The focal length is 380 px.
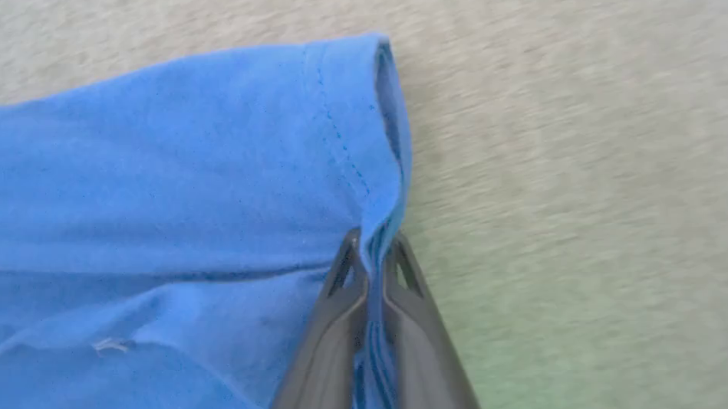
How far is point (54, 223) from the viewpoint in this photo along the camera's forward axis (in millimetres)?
105

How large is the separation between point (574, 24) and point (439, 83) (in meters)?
0.047

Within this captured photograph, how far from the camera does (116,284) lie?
10.5 cm

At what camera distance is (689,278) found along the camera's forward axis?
100 mm

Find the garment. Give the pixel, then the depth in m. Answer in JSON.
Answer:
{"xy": [115, 185], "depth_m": 0.104}

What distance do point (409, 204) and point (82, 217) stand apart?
0.296 ft

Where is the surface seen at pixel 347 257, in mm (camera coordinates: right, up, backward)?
(-4, -12, -89)

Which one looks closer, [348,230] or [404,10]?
[348,230]

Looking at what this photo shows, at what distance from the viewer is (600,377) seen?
0.099 meters

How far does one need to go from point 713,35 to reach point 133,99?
0.176 m

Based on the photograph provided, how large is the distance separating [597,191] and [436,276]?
52 millimetres

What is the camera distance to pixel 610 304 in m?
0.101

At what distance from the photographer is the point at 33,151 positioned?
0.106 meters

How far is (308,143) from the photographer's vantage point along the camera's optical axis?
0.317 feet

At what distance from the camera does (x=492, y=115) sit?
0.109 meters

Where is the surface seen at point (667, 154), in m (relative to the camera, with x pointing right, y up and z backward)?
(0.088, 0.014, -0.105)
